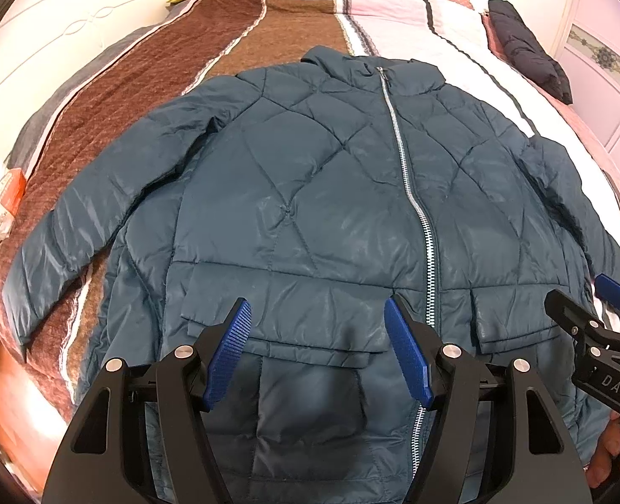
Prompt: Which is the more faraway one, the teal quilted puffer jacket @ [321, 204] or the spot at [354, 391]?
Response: The teal quilted puffer jacket @ [321, 204]

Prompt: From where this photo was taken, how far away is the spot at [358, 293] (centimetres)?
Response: 17.1 cm

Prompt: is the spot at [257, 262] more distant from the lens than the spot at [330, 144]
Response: No

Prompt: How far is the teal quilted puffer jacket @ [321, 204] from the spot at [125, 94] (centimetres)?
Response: 48.9 cm

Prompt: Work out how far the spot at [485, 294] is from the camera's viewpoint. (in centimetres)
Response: 16.8 cm

